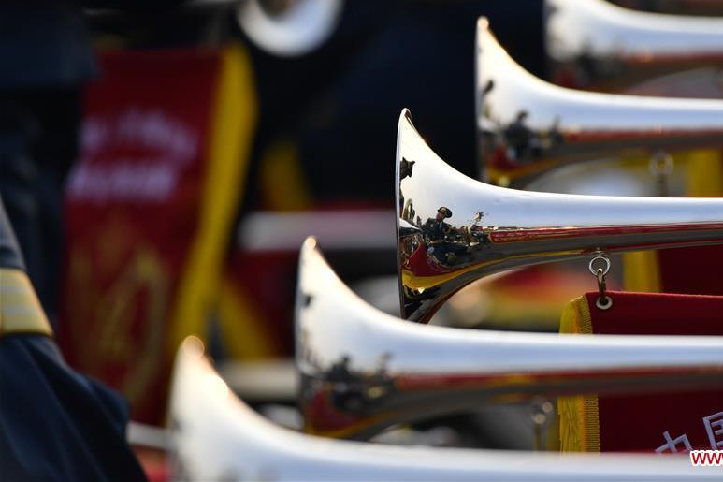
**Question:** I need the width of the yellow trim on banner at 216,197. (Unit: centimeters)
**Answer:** roughly 3 centimeters

